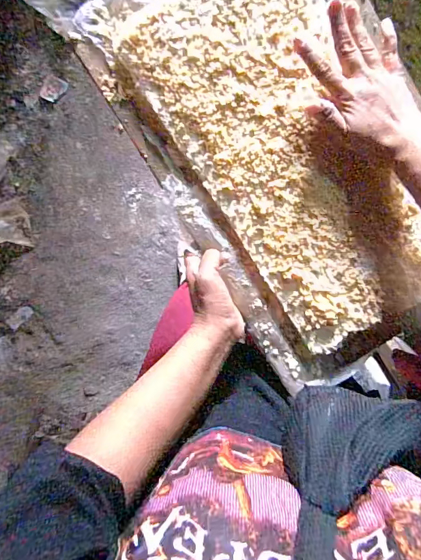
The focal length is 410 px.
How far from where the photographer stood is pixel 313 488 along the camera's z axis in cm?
28.1

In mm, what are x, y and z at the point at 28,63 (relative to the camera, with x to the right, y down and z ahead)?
(-563, -675, 1216)

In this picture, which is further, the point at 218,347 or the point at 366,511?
the point at 218,347

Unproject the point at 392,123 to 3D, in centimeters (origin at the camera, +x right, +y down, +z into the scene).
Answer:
(18.1, -15.6, 37.8)

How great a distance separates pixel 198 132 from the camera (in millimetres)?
444

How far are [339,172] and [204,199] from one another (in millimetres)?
162

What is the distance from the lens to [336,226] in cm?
45.2

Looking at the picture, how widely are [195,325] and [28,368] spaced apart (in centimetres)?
121.3

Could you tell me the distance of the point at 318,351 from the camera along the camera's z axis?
1.602 ft

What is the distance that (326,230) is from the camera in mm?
453

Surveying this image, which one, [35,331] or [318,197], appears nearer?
[318,197]

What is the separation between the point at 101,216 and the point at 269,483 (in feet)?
3.936

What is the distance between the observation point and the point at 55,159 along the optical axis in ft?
4.362

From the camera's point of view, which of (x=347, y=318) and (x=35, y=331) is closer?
(x=347, y=318)

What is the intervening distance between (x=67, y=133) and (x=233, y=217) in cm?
104.9

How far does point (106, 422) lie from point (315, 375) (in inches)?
10.02

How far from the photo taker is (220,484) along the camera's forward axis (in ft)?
0.903

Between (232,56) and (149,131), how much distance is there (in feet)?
0.428

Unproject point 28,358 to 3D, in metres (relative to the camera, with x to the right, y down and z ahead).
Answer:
(-0.615, 0.254, 1.458)

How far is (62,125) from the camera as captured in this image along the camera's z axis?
4.237ft

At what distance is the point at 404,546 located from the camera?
219 millimetres

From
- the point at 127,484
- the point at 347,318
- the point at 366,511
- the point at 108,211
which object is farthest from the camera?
the point at 108,211

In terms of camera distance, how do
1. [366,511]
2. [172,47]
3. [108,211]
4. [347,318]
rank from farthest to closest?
[108,211]
[347,318]
[172,47]
[366,511]
